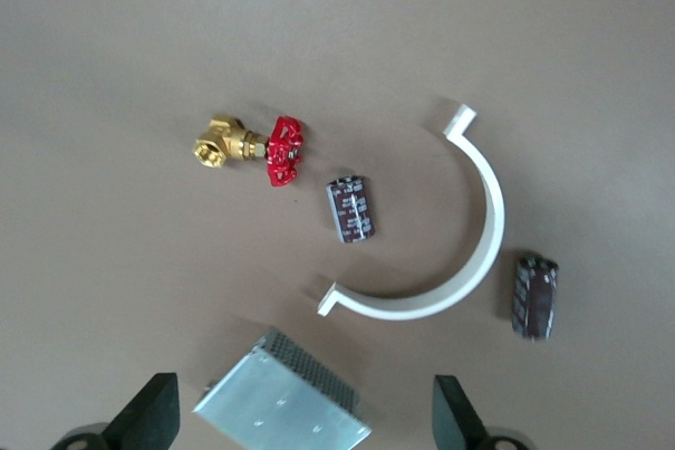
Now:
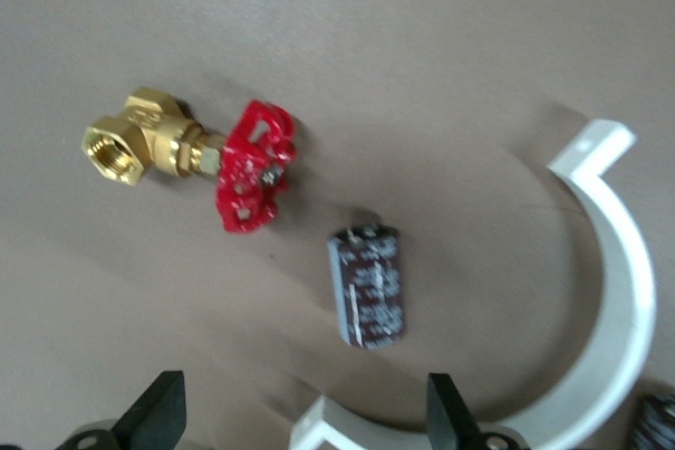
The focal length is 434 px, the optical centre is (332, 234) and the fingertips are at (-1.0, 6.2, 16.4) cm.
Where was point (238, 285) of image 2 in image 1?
[278, 220]
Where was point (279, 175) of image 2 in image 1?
[296, 153]
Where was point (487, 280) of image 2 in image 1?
[418, 199]
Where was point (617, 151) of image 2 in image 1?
[468, 121]
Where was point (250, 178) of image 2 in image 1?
[282, 156]
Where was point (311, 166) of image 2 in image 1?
[313, 147]
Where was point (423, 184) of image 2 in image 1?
[375, 150]
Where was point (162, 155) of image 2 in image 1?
[234, 150]
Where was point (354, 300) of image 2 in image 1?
[343, 216]
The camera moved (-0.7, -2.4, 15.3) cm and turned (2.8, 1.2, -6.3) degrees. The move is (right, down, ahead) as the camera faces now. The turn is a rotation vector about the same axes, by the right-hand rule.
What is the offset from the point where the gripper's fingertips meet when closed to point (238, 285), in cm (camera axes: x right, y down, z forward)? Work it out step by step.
Same point in image 1: (278, 220)
Lens distortion: small
With the camera's turn undone = (278, 220) rotated by (-2.8, -1.2, 6.3) degrees = (270, 235)
Shift in y = 235 − 285 = -50 px
Pixels from centre = 235 − 234 = 1 px
Depth = (focal length × move down − pixels from centre × move ahead) ÷ shift = (434 × (-2.4) − 1 × 15.3) ÷ (-50) = (-1041.6 − 15.3) ÷ (-50) = -1056.9 ÷ (-50) = 21.1 cm
Right of the camera = (x − centre x) × depth ÷ focal length = (238 − 332) × 21.1 ÷ 434 = -4.6 cm
Down from the camera = (y − centre y) × depth ÷ focal length = (285 − 234) × 21.1 ÷ 434 = 2.5 cm
Offset = (right, down, depth) − fingertips = (-4.6, 2.5, 21.1) − (-1.0, 6.2, 16.4) = (-3.6, -3.7, 4.7) cm
Is that point where the fingertips would close? no
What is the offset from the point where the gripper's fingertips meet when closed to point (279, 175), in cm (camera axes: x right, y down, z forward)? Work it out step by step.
Same point in image 1: (296, 153)
Lens distortion: small
With the camera's turn undone = (296, 153) rotated by (-2.8, -1.2, 6.3) degrees = (295, 171)
Shift in x = 295 − 279 = 16 px
Pixels from centre = 295 − 332 = -37 px
Depth = (focal length × move right − pixels from centre × move ahead) ÷ shift = (434 × (-0.7) − (-37) × 15.3) ÷ 16 = (-303.8 − (-566.1)) ÷ 16 = 262.3 ÷ 16 = 16.4 cm
Right of the camera = (x − centre x) × depth ÷ focal length = (279 − 332) × 16.4 ÷ 434 = -2.0 cm
Down from the camera = (y − centre y) × depth ÷ focal length = (175 − 234) × 16.4 ÷ 434 = -2.2 cm
Offset = (right, down, depth) − fingertips = (-2.0, -2.2, 16.4) − (-1.0, 6.2, 16.4) = (-1.0, -8.4, 0.0) cm
Is that point where the fingertips would close? no
